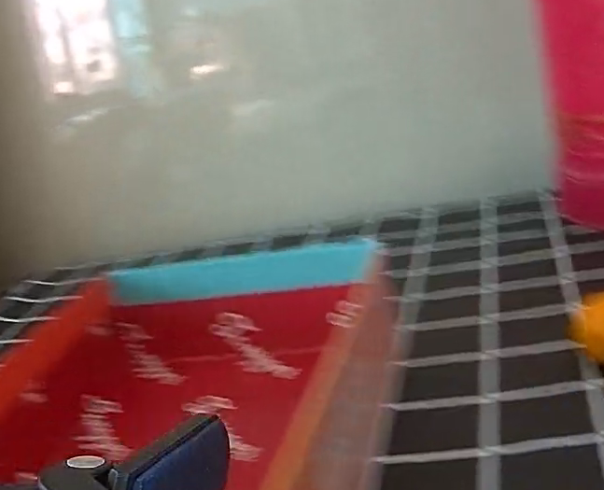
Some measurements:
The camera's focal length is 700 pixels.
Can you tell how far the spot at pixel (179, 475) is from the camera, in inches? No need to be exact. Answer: 5in.
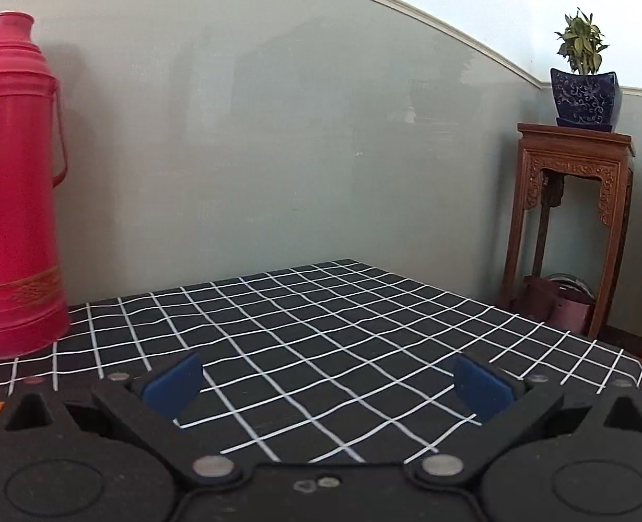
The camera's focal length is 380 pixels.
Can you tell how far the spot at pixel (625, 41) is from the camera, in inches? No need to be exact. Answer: 35in.
